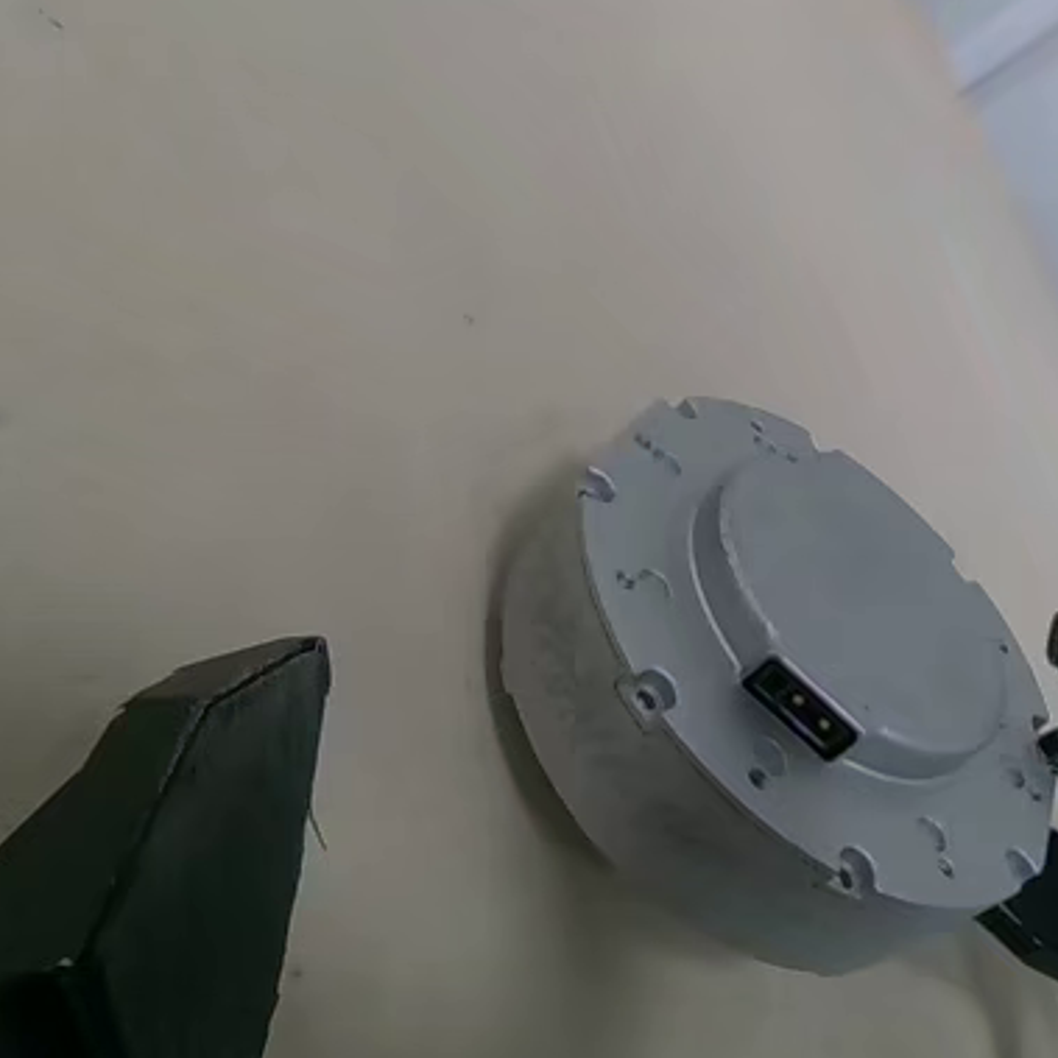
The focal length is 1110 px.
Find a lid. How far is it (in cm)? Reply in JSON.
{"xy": [841, 649], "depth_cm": 14.5}
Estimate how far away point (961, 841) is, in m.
0.149
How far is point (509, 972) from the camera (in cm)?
14.3
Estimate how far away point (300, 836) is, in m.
0.096
